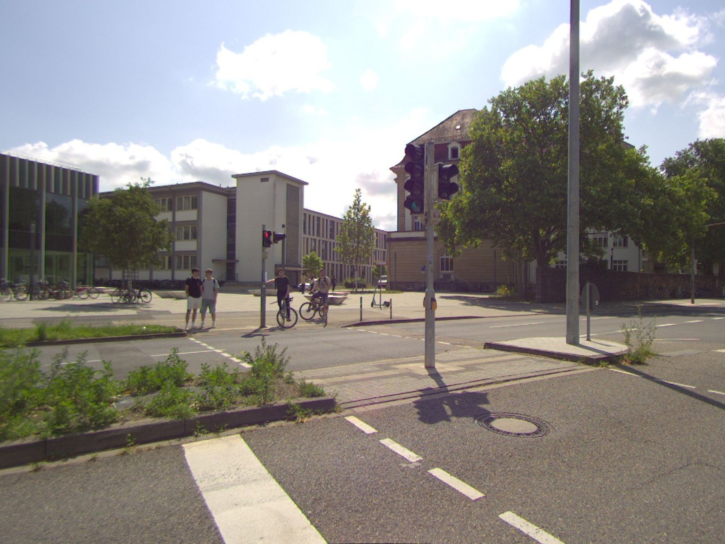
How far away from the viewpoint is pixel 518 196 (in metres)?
31.5

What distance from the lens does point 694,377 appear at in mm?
6248

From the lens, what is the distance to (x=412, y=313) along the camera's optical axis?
18.6 metres

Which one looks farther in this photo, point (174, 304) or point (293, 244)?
point (293, 244)

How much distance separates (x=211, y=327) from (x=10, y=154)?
3277 cm

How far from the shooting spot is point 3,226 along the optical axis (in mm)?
34854

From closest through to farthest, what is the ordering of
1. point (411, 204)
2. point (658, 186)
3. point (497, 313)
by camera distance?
point (411, 204) < point (497, 313) < point (658, 186)

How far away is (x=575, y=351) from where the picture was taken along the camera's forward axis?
25.1ft

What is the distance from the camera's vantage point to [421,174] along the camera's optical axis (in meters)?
7.05

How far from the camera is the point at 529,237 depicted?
1291 inches

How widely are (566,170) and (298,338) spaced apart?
7.03m

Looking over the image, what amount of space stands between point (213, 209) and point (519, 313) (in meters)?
41.2

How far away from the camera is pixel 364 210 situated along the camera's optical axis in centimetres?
4122

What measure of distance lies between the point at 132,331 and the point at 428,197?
9.15 m

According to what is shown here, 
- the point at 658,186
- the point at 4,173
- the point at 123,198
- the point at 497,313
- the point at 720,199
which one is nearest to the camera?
the point at 497,313

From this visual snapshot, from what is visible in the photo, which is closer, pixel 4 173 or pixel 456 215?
pixel 456 215

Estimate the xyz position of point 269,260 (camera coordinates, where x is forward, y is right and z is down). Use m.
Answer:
(50.36, -10.31, -1.23)

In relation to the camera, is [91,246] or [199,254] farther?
[199,254]

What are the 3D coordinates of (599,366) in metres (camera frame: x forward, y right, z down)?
(6.92, 3.78, 1.44)

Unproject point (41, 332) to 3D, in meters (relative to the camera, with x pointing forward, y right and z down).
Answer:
(11.00, -7.67, 1.38)

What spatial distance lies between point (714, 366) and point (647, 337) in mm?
3665

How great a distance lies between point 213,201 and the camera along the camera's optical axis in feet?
170

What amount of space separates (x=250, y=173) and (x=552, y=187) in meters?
34.8
